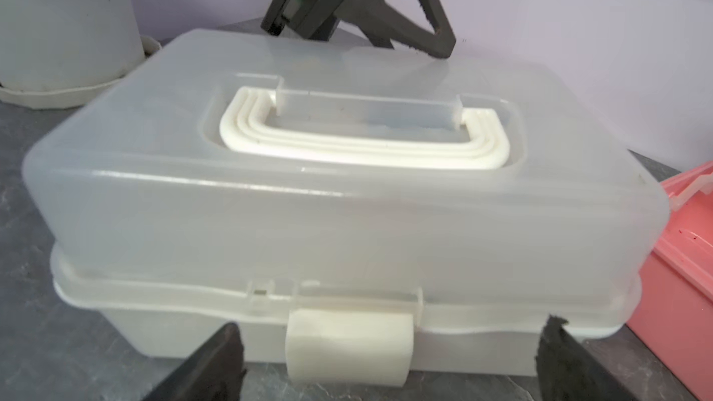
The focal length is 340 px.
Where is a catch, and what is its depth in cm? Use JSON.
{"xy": [349, 348], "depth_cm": 14.2}
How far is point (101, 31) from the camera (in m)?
0.361
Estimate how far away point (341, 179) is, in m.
0.126
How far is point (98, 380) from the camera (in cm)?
18.3
